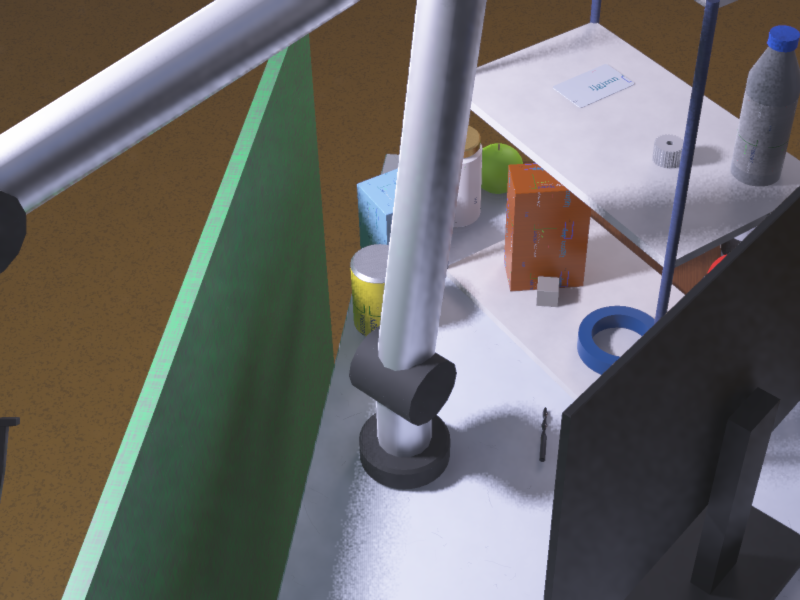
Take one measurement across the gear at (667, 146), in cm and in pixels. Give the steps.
Real size ≈ 3.8 cm
Endpoints: (665, 167), (669, 134)
Size in pixels = √((669 − 665)² + (167 − 134)²) = 33 px
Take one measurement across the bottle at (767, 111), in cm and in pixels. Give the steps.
Real size ≈ 18.2 cm
Endpoints: (753, 185), (785, 26)
Size in pixels = √((785 − 753)² + (185 − 26)²) = 162 px
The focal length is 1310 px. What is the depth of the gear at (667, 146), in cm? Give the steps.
Depth = focal length × real size / size in pixels = 1310 × 3.8 / 33 = 150.8 cm
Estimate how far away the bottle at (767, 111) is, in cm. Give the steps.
Depth = focal length × real size / size in pixels = 1310 × 18.2 / 162 = 147.2 cm
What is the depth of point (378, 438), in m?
1.559
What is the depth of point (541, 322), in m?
1.732
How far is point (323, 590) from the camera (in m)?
1.452
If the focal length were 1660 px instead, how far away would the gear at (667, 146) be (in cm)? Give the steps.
Depth = focal length × real size / size in pixels = 1660 × 3.8 / 33 = 191.2 cm
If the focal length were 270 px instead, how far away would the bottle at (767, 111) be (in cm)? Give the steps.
Depth = focal length × real size / size in pixels = 270 × 18.2 / 162 = 30.3 cm
